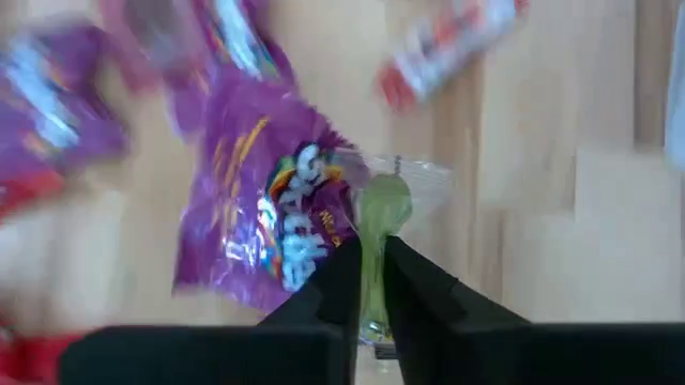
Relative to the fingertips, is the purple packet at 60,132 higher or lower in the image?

higher

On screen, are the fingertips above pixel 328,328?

yes

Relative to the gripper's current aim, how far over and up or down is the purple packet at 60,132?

0.149 m left and 0.024 m up

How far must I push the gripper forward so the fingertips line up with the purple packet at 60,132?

0.073 m

